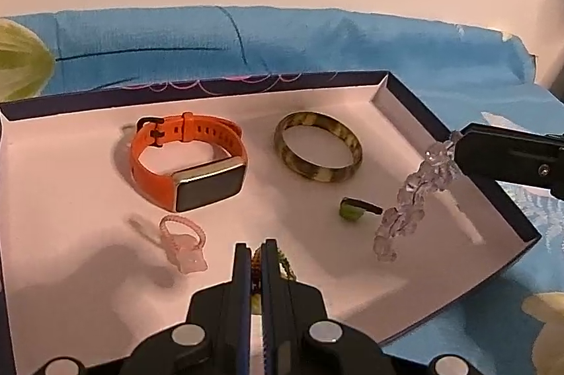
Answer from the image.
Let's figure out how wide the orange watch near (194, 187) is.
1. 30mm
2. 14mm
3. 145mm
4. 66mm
4. 66mm
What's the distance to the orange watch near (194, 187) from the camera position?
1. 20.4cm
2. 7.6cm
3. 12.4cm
1. 20.4cm
